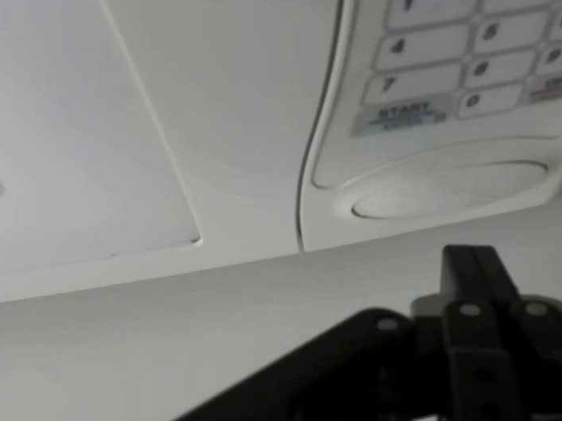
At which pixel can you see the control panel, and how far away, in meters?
[476, 69], 0.136 meters

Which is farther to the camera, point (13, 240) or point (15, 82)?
point (13, 240)

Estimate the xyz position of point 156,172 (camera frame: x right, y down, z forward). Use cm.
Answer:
(-3.1, -1.0, 15.5)

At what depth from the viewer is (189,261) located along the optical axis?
0.653 ft

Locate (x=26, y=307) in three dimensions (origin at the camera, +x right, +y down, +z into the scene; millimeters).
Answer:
(-93, 36, 233)

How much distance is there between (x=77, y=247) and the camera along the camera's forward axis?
18.4 cm

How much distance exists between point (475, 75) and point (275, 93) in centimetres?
4.9

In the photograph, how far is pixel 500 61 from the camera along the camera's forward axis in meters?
0.135

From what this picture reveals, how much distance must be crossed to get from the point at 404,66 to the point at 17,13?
76 millimetres

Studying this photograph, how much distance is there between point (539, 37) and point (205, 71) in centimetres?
7.6

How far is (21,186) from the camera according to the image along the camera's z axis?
0.505 feet

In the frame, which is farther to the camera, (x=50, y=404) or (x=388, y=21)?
(x=50, y=404)

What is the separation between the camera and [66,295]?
23.4 centimetres

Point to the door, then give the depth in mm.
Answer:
(221,116), 138 mm

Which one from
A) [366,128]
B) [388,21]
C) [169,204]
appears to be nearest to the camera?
[388,21]

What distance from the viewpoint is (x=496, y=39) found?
0.420ft

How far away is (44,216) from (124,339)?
72 millimetres

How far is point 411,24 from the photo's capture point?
0.121 m

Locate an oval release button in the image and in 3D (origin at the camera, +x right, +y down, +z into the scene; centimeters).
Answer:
(453, 188), at (5.4, -0.7, 17.7)

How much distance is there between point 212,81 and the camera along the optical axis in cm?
12.8
